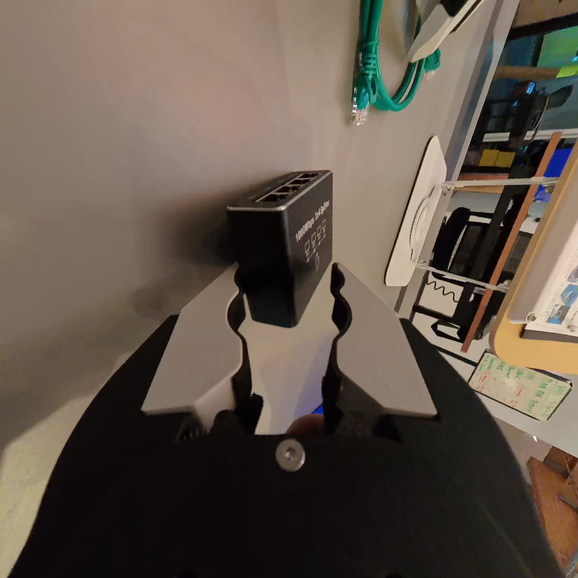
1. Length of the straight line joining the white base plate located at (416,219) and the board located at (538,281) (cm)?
17.0 cm
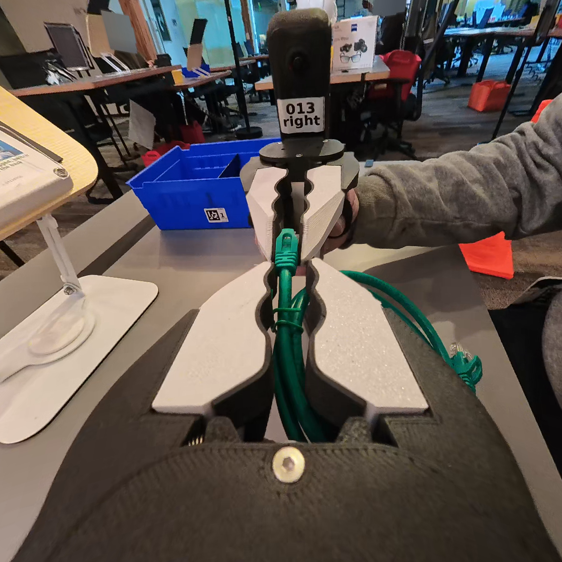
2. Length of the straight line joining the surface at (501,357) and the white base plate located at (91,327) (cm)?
48.5 cm
